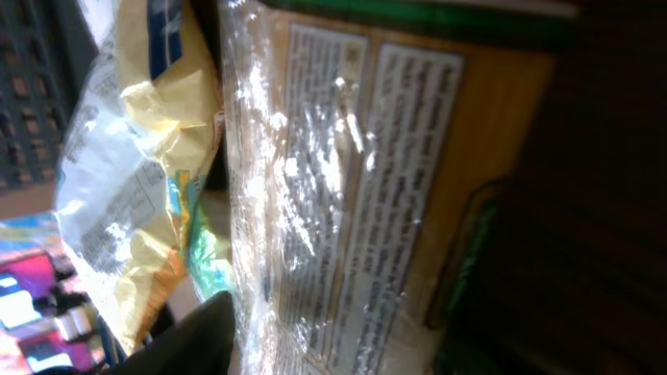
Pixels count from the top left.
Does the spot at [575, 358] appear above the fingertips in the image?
No.
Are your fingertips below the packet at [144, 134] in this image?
Yes.
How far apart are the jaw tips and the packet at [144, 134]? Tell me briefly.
Right now, the packet at [144, 134] is 10cm from the gripper tips.
